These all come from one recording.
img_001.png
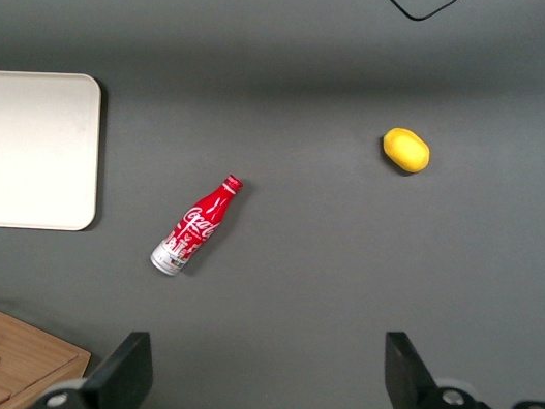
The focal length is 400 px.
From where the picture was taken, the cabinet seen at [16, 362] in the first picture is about 602 mm away.
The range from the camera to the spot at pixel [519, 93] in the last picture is 644 mm.
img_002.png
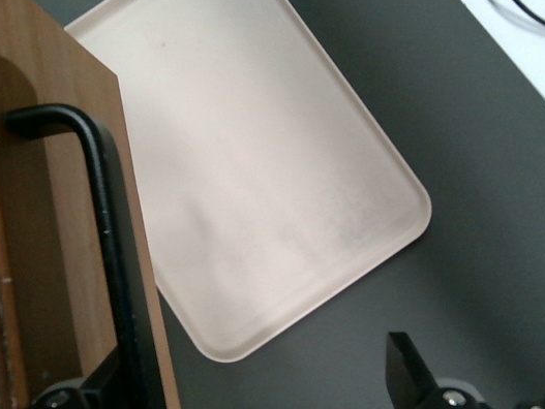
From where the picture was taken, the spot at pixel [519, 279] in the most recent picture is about 380 mm away.
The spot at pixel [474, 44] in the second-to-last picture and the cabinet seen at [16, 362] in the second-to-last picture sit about 878 mm from each other.
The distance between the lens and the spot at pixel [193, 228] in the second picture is 407 mm.
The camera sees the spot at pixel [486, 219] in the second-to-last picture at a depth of 646 mm.
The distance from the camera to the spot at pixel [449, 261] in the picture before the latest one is 650 mm.
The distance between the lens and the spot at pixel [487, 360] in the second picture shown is 377 mm.
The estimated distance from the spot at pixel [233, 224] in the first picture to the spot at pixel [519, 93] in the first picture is 528 mm.
